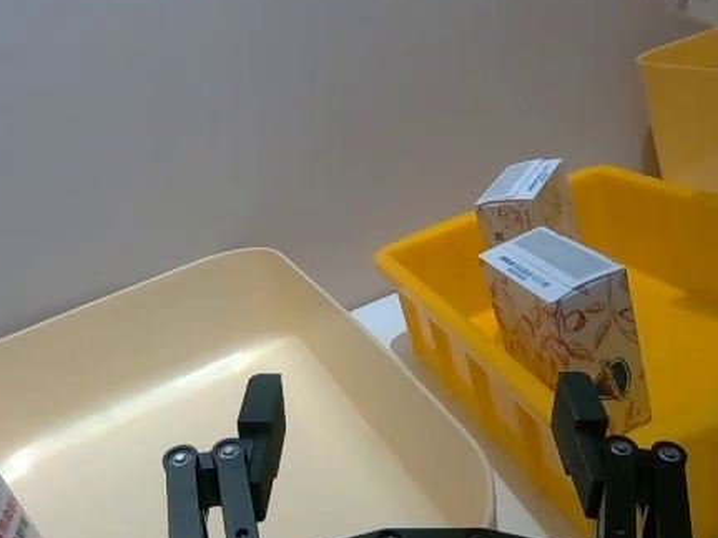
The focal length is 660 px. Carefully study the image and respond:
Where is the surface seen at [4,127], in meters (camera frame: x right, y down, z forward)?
(-0.215, -0.086, 0.407)

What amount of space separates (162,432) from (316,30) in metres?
0.284

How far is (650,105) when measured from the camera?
50.0 cm

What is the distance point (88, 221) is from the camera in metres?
0.440

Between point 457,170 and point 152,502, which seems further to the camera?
point 457,170

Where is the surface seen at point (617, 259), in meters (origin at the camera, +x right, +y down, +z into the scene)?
(0.182, -0.006, 0.451)

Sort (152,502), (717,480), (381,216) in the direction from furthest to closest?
(381,216), (152,502), (717,480)

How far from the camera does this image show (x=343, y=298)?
0.514 metres

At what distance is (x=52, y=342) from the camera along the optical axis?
17.44 inches

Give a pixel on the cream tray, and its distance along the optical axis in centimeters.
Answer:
(118, 386), 46.1 centimeters

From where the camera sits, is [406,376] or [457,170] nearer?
[406,376]

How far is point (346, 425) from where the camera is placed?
371 mm

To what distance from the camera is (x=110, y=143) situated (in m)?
0.428

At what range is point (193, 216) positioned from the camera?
1.508 ft

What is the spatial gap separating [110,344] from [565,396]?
36.1cm

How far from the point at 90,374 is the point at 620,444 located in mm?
388

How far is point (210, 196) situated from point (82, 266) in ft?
0.316

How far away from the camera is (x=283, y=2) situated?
17.00 inches
